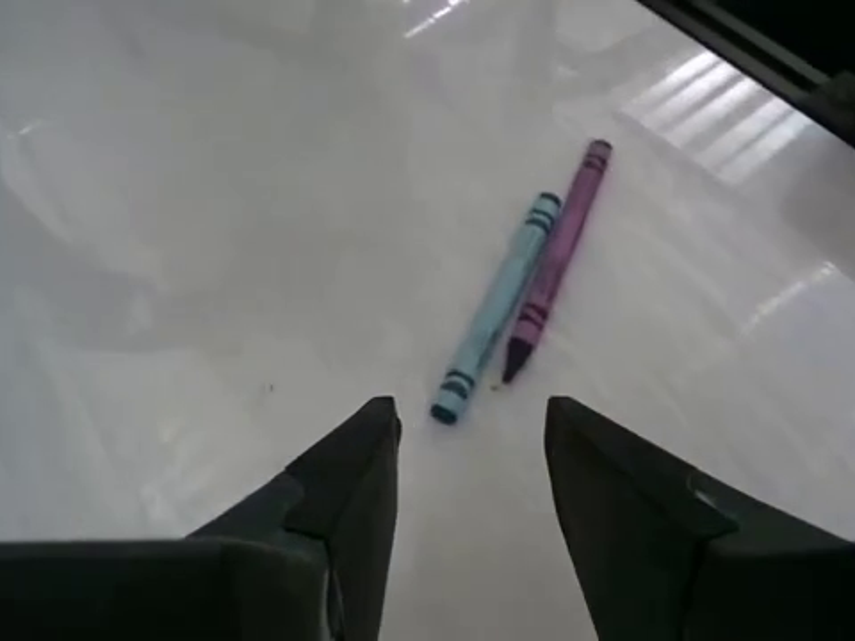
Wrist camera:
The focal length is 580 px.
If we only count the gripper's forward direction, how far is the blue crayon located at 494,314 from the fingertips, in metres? Ignoring sideways offset, the blue crayon located at 494,314 is ahead of the fingertips along the gripper's pointing direction by 0.069 metres.
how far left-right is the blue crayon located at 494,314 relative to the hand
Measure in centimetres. The side-to-side move that centers the gripper on the blue crayon located at 494,314 is 1.3 centimetres to the right.
